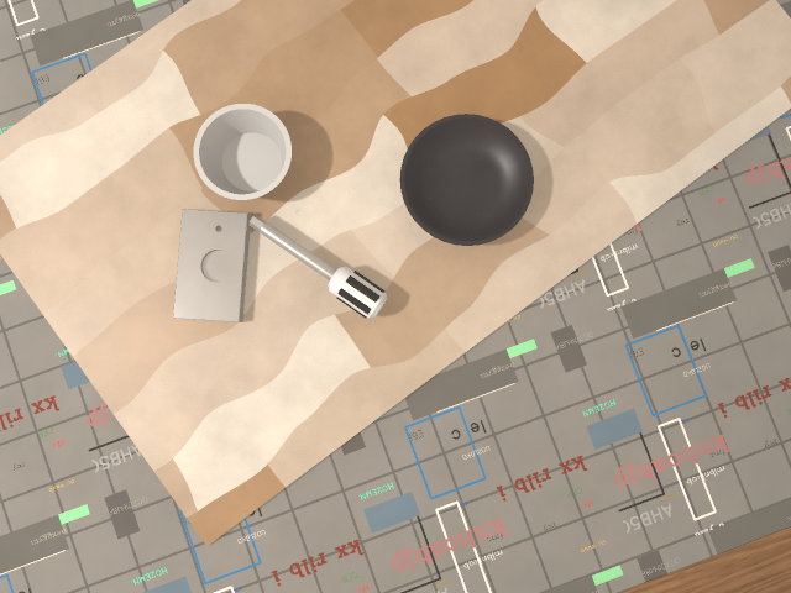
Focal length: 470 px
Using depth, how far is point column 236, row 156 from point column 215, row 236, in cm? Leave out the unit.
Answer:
6.2
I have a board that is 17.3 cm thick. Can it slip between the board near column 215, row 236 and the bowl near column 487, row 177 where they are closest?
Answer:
No.
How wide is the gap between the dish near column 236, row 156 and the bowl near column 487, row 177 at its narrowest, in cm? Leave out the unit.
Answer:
7.7
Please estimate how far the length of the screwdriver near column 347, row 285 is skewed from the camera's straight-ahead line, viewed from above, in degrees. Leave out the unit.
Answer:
58
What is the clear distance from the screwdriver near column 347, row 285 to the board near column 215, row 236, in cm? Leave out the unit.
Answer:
0.3
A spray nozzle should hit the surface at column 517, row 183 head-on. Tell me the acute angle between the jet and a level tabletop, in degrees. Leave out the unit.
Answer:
47
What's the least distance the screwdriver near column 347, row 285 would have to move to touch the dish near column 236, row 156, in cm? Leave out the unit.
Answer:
1.2
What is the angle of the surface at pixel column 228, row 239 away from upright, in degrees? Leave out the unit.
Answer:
90
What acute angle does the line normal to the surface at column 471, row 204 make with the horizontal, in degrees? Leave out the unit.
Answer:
90
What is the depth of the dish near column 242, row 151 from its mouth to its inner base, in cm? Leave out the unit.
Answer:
2.2
